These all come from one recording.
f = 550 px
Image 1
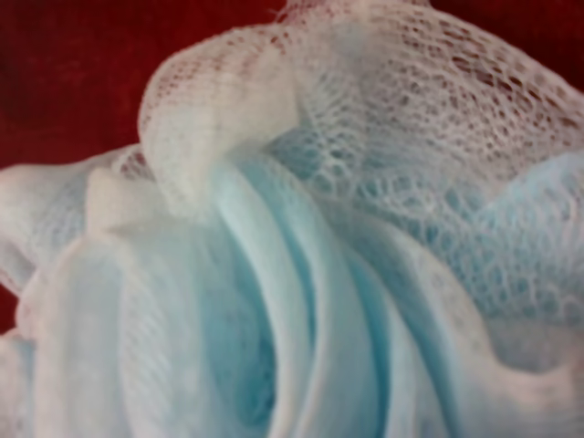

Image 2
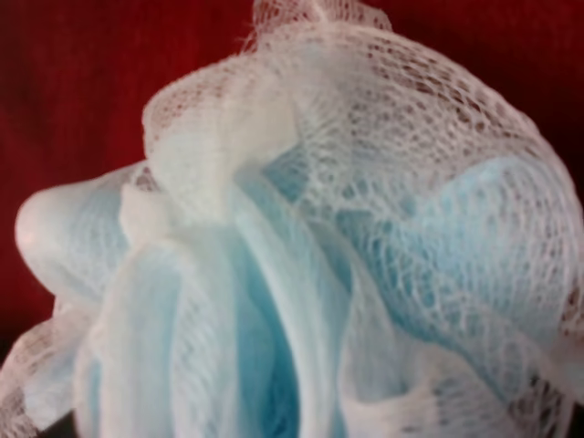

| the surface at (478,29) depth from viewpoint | 13 centimetres |
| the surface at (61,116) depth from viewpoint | 15 centimetres |
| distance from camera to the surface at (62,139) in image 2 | 15 centimetres |
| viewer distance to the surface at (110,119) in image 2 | 15 centimetres |
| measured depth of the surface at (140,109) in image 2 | 14 centimetres |
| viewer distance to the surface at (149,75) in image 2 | 14 centimetres |
